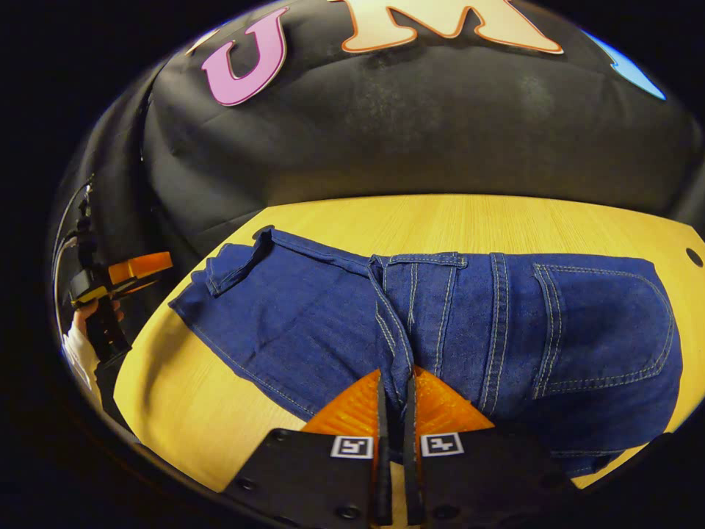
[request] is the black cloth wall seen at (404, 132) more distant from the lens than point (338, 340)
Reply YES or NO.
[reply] YES
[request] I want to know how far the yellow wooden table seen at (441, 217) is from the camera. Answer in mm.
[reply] Around 351 millimeters
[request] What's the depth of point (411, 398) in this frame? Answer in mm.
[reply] Around 98 millimeters
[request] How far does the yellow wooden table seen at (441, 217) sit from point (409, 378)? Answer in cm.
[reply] Around 30.3 centimeters
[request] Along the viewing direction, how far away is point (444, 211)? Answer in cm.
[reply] Around 36.4 centimeters
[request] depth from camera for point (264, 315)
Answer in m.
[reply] Around 0.254 meters
